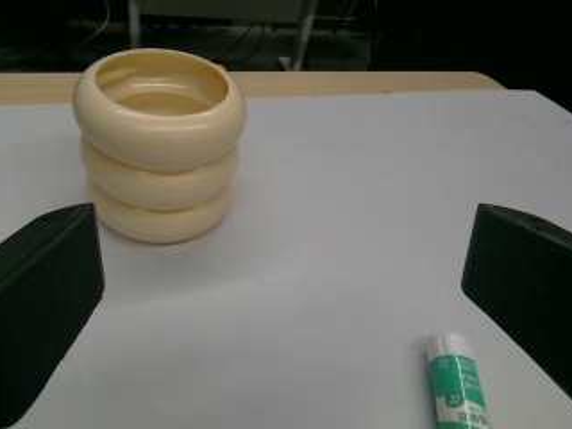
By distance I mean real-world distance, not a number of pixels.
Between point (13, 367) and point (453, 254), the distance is 13in.
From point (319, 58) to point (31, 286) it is 86in.
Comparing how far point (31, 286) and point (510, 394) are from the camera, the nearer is point (31, 286).
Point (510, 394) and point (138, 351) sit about 9in from each other.
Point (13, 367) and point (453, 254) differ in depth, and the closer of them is point (13, 367).
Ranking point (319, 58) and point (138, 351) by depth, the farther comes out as point (319, 58).
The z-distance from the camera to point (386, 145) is 17in.
